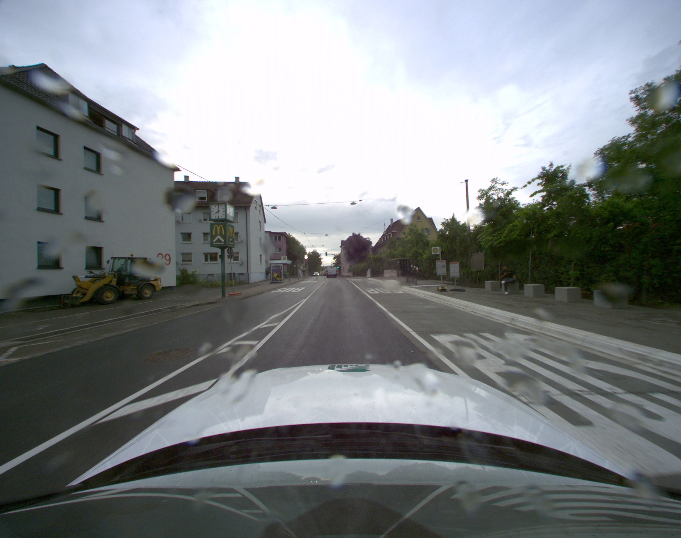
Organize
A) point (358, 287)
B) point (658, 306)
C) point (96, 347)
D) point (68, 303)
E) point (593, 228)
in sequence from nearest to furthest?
point (96, 347)
point (658, 306)
point (593, 228)
point (68, 303)
point (358, 287)

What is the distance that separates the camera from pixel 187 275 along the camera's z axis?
26244 mm

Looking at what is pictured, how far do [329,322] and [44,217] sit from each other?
52.0 ft

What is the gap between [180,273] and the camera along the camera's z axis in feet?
84.9

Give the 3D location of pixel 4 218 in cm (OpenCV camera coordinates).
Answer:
(-1507, -213, 1128)

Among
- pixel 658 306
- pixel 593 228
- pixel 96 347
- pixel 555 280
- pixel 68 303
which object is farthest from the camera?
pixel 68 303

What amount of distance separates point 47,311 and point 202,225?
75.4 feet

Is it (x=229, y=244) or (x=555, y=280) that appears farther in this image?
(x=229, y=244)

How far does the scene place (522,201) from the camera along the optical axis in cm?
1532

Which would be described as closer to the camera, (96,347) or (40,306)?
(96,347)

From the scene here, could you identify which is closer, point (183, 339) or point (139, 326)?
point (183, 339)

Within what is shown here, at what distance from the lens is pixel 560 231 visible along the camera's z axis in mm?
12375

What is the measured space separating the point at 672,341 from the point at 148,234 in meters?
24.7

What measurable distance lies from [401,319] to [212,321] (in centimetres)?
602

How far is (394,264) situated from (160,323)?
3396cm

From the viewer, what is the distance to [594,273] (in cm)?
981

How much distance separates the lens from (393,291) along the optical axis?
1704 cm

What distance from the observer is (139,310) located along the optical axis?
11.7m

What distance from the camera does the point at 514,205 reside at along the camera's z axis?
48.2 ft

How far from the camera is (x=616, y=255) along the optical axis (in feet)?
29.7

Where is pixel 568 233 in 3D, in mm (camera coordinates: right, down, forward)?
(9962, -1481, 11350)

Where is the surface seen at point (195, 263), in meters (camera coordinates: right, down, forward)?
(-19.13, -0.50, 32.64)

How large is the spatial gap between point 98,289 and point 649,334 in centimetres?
2057
